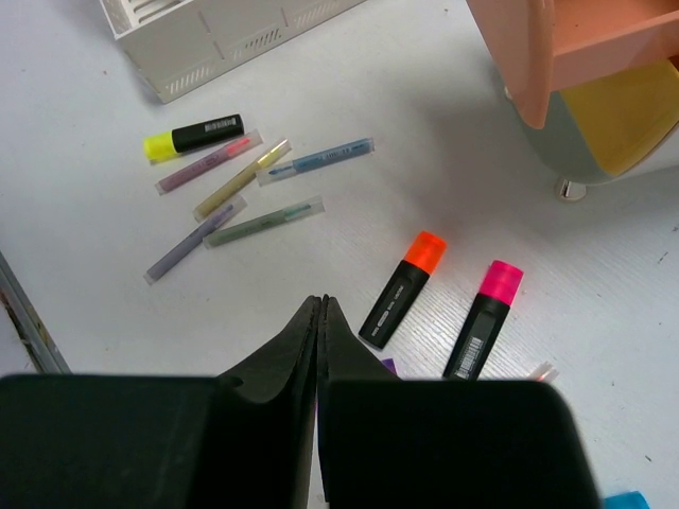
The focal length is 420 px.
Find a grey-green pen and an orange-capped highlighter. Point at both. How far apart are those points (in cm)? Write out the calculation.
Grey-green pen: pixel (308, 207), depth ≈ 39.0 cm
Orange-capped highlighter: pixel (414, 270), depth ≈ 34.4 cm
Offset across the image ≈ 10.8 cm
Depth offset = 39.0 - 34.4 = 4.6 cm
Straight-line distance = sqrt(offset across the image^2 + depth offset^2) = sqrt(10.8^2 + 4.6^2) = 11.7 cm
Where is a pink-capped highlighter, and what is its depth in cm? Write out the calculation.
Position in the image: (491, 306)
Edge pixels: (466, 316), (499, 331)
Size in the image = sqrt((499 - 466)^2 + (331 - 316)^2) = 36 px
Real size ≈ 2.7 cm
Depth = focal length * real size / size in the image = 420 * 2.7 / 36 = 31.5 cm
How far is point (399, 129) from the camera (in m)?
0.412
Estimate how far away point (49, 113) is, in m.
0.493
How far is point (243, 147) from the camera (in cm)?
42.7
